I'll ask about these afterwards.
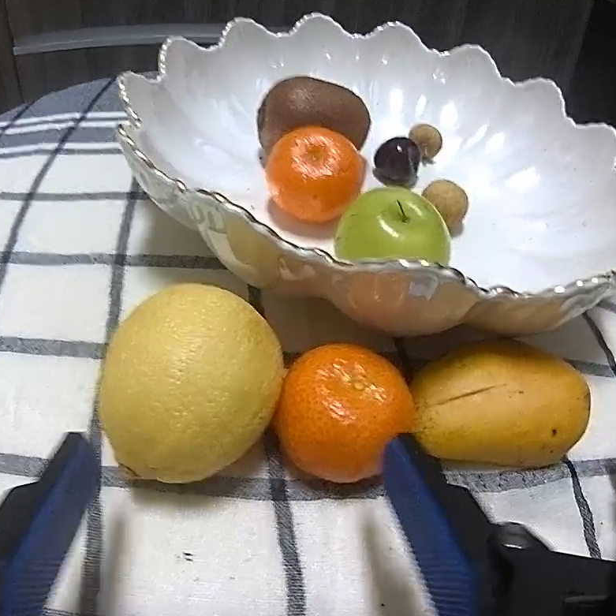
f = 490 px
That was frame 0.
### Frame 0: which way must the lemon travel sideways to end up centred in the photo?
right

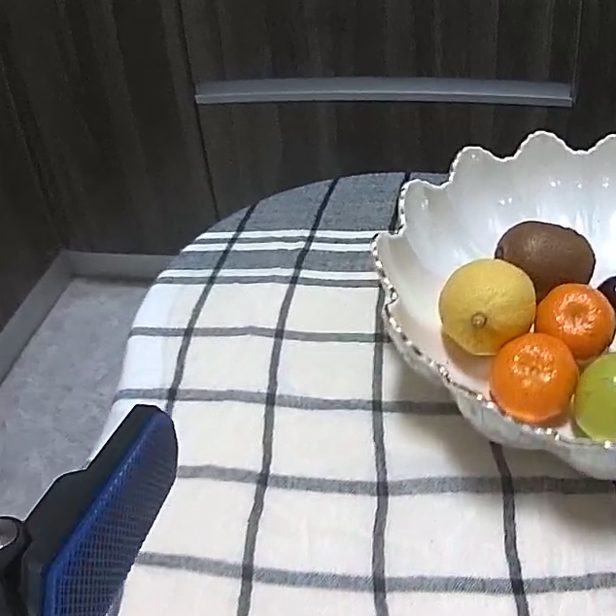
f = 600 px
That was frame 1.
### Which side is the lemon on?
right

